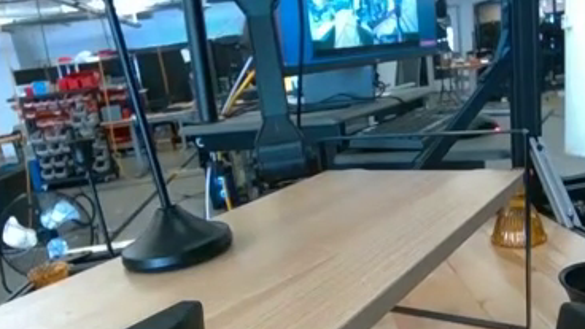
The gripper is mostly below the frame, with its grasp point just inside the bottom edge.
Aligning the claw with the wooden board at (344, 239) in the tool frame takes 0.3 inches left and 1.9 inches down.
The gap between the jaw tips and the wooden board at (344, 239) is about 7.4 inches.
